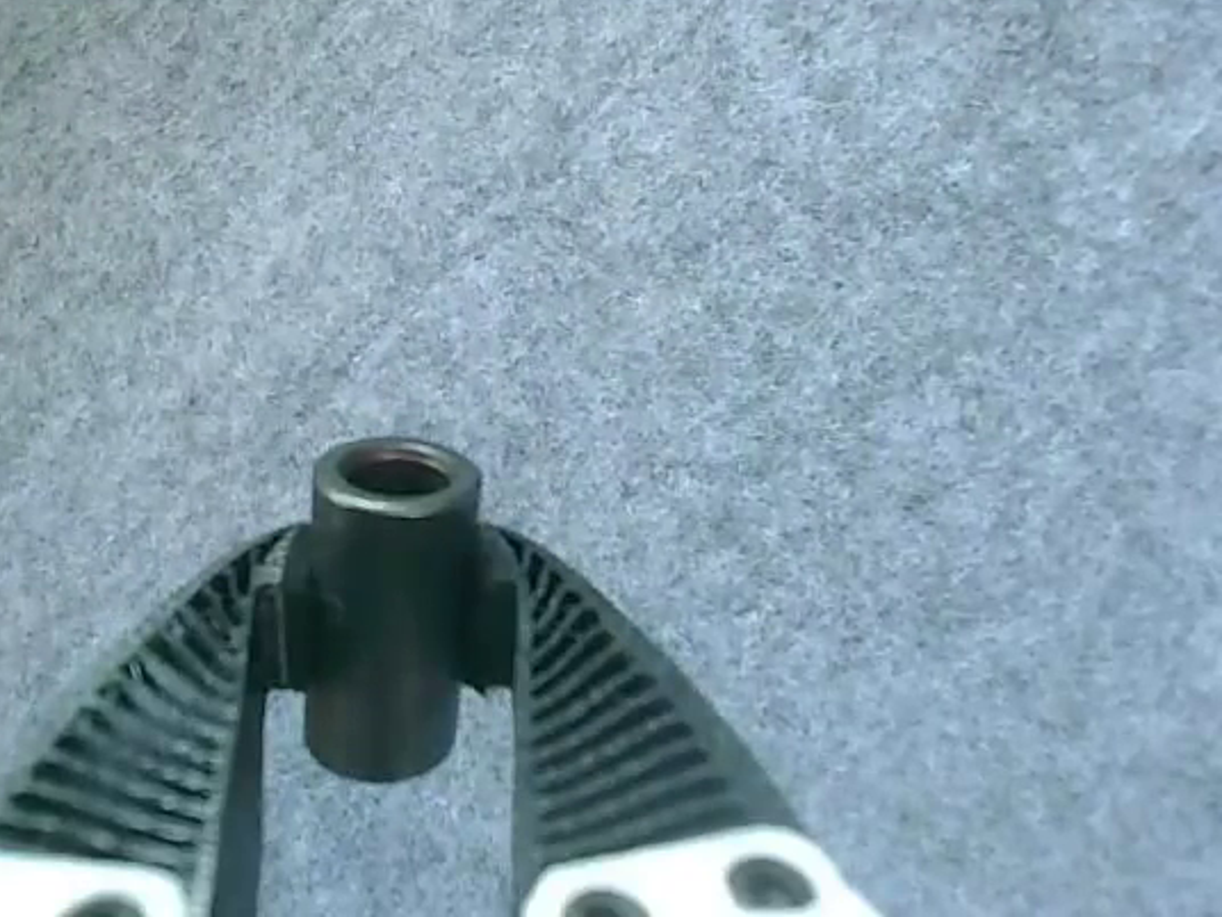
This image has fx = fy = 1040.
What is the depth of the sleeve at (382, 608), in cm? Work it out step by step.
Actual span ≈ 2.3 cm
Opposite edges: (281, 606), (479, 611)
Span in the image = √((479 − 281)² + (611 − 606)²) = 198 px
Depth = focal length × actual span / span in the image = 1040 × 2.3 / 198 = 12.1 cm
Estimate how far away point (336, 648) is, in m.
0.12
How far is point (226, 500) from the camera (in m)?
0.21
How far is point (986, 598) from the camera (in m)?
0.16
